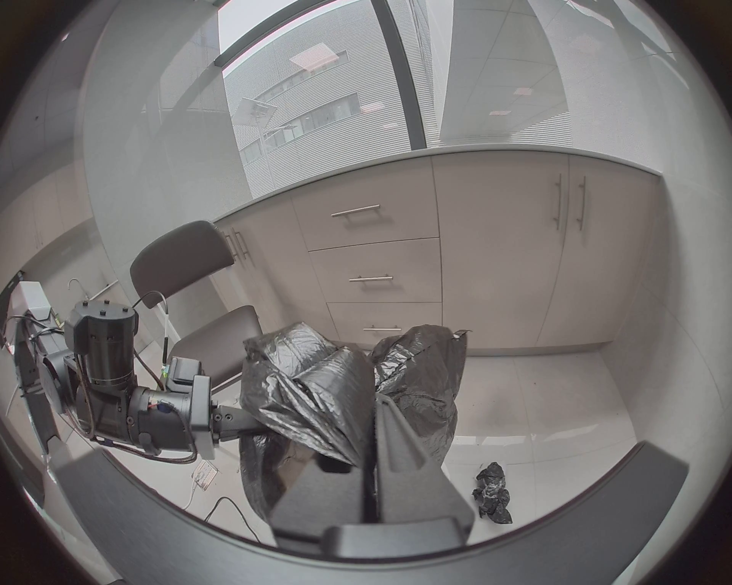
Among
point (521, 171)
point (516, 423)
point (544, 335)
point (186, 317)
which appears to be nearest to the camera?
point (521, 171)

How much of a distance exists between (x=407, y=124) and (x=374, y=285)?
2.422 ft

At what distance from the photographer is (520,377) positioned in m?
0.630

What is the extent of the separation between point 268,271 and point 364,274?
447 mm

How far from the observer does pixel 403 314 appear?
0.712 m

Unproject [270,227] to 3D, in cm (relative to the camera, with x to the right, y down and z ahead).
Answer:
(-36.2, -24.6, 68.5)

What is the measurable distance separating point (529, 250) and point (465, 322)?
0.317 m

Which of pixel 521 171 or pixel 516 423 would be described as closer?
pixel 521 171

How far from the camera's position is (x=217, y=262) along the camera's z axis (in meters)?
0.609

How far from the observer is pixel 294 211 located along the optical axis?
61.9 centimetres

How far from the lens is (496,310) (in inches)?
23.07

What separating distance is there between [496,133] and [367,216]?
2.469 feet

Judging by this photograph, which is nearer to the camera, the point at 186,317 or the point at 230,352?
the point at 230,352

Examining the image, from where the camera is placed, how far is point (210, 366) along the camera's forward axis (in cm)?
40.6

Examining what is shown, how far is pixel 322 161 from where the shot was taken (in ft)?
3.090

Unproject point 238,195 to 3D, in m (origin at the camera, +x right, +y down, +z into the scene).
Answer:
(-0.885, -0.674, 1.139)

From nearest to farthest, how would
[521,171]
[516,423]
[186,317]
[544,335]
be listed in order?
[521,171]
[516,423]
[544,335]
[186,317]

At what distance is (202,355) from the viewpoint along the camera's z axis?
44.7 centimetres

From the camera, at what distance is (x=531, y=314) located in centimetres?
54.6

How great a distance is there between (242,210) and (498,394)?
4.011 ft

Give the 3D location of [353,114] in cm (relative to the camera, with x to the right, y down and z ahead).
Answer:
(-6.0, -86.4, 75.5)

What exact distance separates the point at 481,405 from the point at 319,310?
2.445 ft

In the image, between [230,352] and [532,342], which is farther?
[532,342]
